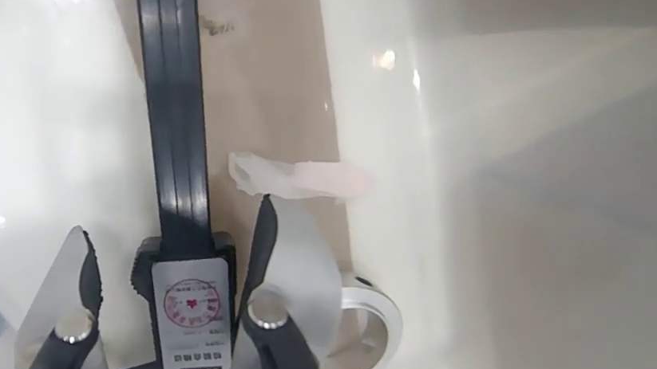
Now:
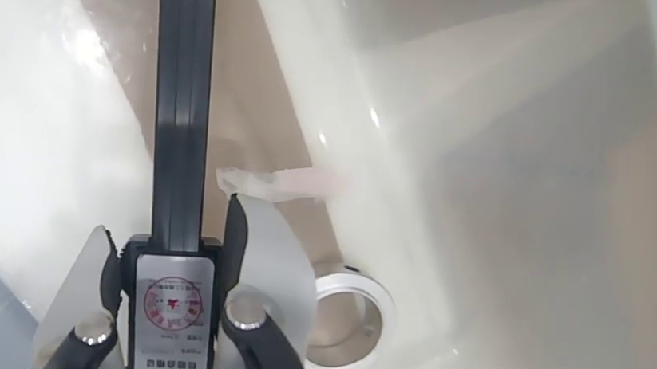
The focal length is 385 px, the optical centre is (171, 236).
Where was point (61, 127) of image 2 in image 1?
[39, 78]
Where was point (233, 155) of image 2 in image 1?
[249, 135]
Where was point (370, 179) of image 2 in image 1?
[398, 184]
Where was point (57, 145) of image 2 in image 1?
[33, 100]
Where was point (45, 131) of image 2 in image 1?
[18, 79]
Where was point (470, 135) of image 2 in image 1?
[512, 147]
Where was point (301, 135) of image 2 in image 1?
[333, 123]
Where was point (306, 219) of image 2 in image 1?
[322, 222]
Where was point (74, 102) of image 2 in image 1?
[60, 46]
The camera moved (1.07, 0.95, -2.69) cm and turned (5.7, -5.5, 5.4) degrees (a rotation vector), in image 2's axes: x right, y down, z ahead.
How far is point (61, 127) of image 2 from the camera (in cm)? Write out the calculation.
Same point in image 1: (39, 78)
Lens distortion: small
With the camera's turn undone = (39, 78) rotated by (-5.7, 5.5, -5.4) degrees = (71, 135)
Disparity in x = 71 - 61 = 10 px
Pixels from centre = 71 - 171 = -100 px
Depth = (focal length · move right - pixels from centre · move ahead) / disparity = (385 · 1.07 - (-100) · (-2.69)) / 10 = (411.95 - 269) / 10 = 142.95 / 10 = 14.3 cm
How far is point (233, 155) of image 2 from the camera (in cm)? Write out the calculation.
Same point in image 1: (249, 135)
Lens distortion: small
With the camera's turn undone = (249, 135) rotated by (-5.7, 5.5, -5.4) degrees = (278, 165)
Disparity in x = 278 - 233 = 45 px
Pixels from centre = 278 - 171 = 107 px
Depth = (focal length · move right - pixels from centre · move ahead) / disparity = (385 · 1.07 - 107 · (-2.69)) / 45 = (411.95 - (-287.83)) / 45 = 699.78 / 45 = 15.6 cm
